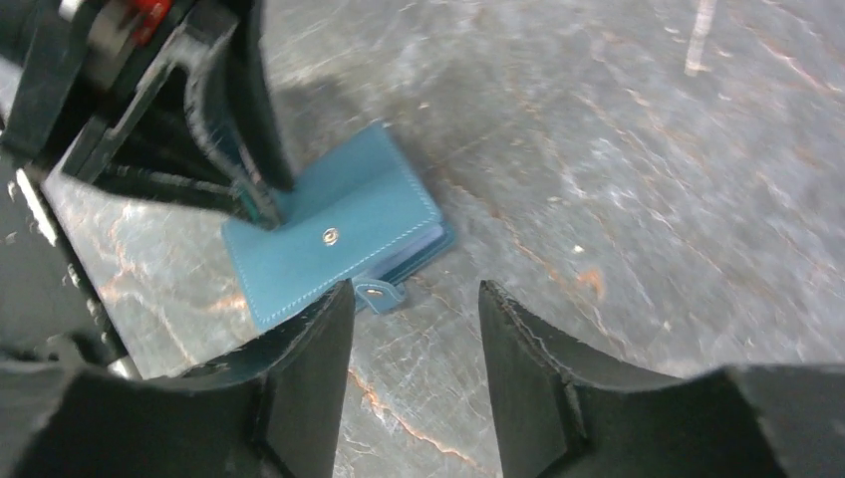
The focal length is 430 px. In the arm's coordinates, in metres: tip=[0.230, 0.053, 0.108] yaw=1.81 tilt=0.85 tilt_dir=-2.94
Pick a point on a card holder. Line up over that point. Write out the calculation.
Card holder: pixel (365, 233)
Going straight down, the gripper lands at: (411, 263)
Gap right in the image ≈ -0.022 m
Gap up in the image ≈ 0.018 m
Image right, in the arm's axes = (cos(yaw), sin(yaw)) = (cos(1.81), sin(1.81)) = (-0.237, 0.972)
Image up, in the arm's axes = (-sin(yaw), cos(yaw)) = (-0.972, -0.237)
Move = gap right × image right + gap up × image up = -0.022 × (-0.237, 0.972) + 0.018 × (-0.972, -0.237) = (-0.012, -0.026) m
Goal = tip + move = (0.230, 0.053) + (-0.012, -0.026) = (0.218, 0.027) m
Distance to move = √((-0.012)² + (-0.026)²) = 0.029 m
Already lined up (within 0.02 m)? 0.029 ≥ 0.02, so no
